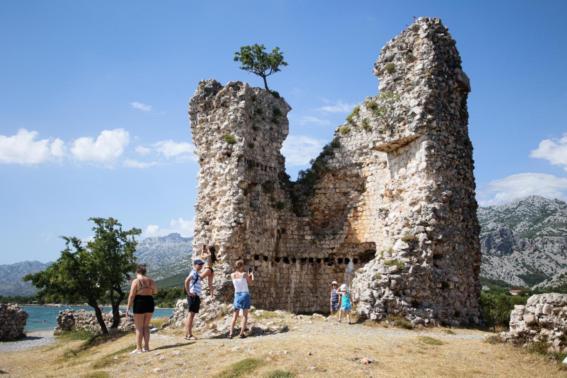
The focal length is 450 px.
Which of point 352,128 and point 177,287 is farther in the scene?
point 177,287

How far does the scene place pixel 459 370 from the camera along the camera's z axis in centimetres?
761

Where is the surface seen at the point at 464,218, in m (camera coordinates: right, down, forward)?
(6.02, 0.97, 14.77)

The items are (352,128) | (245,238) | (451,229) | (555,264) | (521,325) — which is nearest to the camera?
(521,325)

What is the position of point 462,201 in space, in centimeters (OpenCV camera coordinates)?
(593, 40, 1473)

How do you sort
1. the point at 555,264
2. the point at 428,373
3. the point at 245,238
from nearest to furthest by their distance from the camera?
the point at 428,373 < the point at 245,238 < the point at 555,264

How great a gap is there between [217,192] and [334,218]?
5.68 metres

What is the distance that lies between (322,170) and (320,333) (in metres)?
11.2

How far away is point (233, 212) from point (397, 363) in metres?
10.4

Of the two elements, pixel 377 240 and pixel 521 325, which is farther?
pixel 377 240

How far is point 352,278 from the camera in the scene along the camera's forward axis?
19188mm

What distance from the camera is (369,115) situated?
786 inches

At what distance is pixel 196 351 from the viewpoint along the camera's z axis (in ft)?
31.7

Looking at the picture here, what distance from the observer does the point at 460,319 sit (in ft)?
43.9

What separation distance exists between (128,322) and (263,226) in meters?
7.45

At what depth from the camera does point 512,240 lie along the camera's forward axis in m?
56.3

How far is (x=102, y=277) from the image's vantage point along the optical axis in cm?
1892

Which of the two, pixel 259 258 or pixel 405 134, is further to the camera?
pixel 259 258

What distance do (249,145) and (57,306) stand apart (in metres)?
70.4

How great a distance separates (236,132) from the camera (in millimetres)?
18391

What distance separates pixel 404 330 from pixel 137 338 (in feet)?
22.0

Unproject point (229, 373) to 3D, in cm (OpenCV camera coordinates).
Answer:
(-96, 327, 789)

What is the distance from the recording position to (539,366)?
788cm
